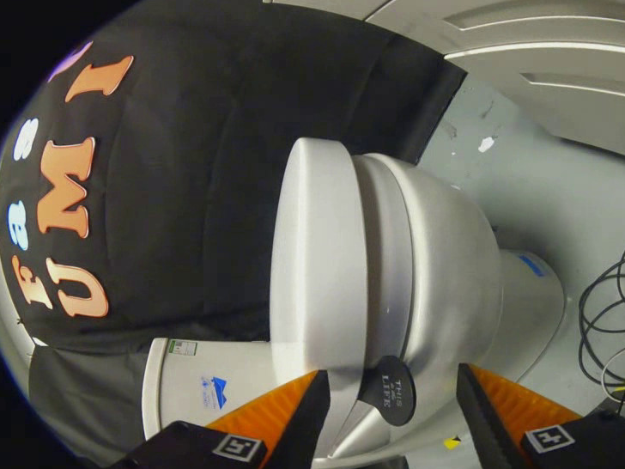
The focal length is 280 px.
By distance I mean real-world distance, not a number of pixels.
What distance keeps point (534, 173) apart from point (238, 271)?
1.10 metres

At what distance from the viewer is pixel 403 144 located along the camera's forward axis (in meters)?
1.00

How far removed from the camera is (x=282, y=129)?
87.6cm

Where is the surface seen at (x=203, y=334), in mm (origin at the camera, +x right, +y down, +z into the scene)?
(-556, 513, 1205)

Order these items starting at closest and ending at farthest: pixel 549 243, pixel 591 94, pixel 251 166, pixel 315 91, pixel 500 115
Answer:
pixel 591 94, pixel 549 243, pixel 500 115, pixel 315 91, pixel 251 166

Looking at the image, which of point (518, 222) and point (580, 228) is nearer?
point (580, 228)

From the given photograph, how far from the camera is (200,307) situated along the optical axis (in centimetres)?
121.2

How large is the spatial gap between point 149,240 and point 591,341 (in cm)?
129.3

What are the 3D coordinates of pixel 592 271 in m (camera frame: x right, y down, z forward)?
(0.452, 0.057, 0.286)

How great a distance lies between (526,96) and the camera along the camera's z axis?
10.78 inches

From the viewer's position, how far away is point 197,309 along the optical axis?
1211 millimetres

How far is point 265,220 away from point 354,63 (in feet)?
2.33

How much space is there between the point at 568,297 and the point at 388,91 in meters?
0.91

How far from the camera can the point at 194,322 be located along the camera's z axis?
1224 millimetres

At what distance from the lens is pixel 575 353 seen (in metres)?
0.26

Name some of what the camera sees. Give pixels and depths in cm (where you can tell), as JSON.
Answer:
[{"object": "seat", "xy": [382, 261]}, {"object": "small dark round tag", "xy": [388, 390]}, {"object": "toilet lid", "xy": [314, 261]}, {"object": "white bowl", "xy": [455, 279]}, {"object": "floor", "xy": [562, 193], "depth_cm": 37.4}]

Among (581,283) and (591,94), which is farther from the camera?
(581,283)

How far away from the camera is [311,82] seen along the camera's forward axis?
0.80m
